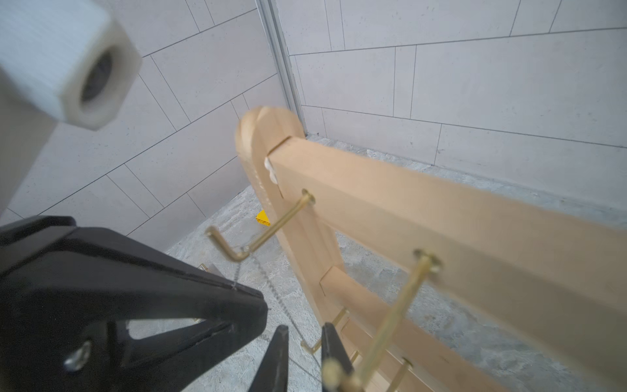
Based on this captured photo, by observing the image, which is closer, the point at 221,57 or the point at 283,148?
the point at 283,148

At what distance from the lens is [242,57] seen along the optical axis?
539 millimetres

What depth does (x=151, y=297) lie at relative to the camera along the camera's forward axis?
0.246 ft

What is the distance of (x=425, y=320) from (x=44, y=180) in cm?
65.2

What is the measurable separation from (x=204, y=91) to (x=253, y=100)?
0.12 m

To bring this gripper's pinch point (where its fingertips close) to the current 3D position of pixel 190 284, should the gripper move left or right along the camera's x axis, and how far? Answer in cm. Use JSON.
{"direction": "left", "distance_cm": 4.6}

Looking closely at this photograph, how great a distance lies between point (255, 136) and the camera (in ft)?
0.26

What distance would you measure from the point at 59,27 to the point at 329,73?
0.55m

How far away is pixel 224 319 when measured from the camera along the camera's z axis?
0.09 meters

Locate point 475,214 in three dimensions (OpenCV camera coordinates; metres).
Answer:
(0.035, 0.001, 0.045)

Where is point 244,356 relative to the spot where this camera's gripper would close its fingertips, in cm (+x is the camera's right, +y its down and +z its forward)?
(-8.4, 14.4, 21.2)

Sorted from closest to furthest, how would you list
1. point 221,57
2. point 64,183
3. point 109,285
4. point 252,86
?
1. point 109,285
2. point 64,183
3. point 221,57
4. point 252,86

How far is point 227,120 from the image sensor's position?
56.5 centimetres

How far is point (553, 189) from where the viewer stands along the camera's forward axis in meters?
0.34

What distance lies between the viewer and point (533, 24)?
0.27m

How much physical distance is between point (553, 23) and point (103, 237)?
467mm

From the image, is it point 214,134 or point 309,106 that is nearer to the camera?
point 214,134

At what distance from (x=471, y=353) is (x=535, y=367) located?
2.11 inches

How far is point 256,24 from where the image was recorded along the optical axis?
0.54 m

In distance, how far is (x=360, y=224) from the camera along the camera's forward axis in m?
0.06

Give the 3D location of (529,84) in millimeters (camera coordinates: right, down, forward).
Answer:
(311, -159, 303)

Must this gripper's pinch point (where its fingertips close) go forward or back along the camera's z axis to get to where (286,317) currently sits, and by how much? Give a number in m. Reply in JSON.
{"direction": "forward", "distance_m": 0.233}

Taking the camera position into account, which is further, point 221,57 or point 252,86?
point 252,86

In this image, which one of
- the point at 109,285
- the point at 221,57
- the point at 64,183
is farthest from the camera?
the point at 221,57

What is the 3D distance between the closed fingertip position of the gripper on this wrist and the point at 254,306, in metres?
0.03

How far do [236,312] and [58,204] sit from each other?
1.772 feet

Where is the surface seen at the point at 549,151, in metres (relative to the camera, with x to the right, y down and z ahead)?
(0.367, -0.079, 0.328)
